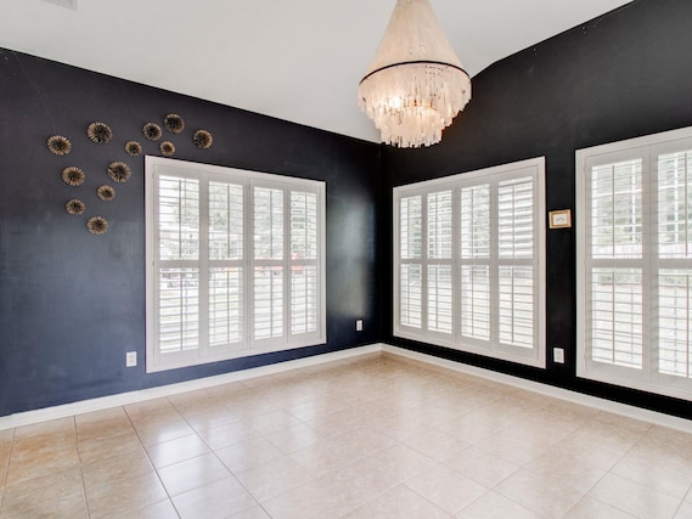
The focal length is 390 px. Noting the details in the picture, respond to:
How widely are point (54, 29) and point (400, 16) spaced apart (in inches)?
92.2

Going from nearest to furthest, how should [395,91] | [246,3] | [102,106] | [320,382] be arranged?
[395,91] < [246,3] < [102,106] < [320,382]

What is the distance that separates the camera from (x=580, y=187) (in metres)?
3.09

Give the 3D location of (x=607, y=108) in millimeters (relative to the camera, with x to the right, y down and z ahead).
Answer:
(2037, -1174, 2991)

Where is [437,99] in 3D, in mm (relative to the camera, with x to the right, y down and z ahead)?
(491, -863, 2089)

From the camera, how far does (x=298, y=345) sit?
4.25 meters

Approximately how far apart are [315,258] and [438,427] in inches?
88.5

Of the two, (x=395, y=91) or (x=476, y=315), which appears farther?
(x=476, y=315)

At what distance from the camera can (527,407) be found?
122 inches

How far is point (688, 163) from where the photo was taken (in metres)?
2.56

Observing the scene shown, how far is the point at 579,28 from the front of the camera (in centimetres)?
314

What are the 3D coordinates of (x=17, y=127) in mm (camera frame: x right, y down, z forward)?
(-2357, -952, 2873)

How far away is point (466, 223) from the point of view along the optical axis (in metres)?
3.92

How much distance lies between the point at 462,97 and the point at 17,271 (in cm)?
321

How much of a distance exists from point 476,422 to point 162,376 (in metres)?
2.61

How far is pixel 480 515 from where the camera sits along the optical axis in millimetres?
1832

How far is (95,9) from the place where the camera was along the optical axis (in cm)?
254

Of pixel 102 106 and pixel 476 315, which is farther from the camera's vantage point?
pixel 476 315

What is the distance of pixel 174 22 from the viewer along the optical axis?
2722 mm

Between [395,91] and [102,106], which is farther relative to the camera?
[102,106]

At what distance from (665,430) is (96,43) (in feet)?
15.8

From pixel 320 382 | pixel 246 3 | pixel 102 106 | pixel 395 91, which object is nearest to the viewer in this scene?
pixel 395 91

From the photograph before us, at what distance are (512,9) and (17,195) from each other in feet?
12.8
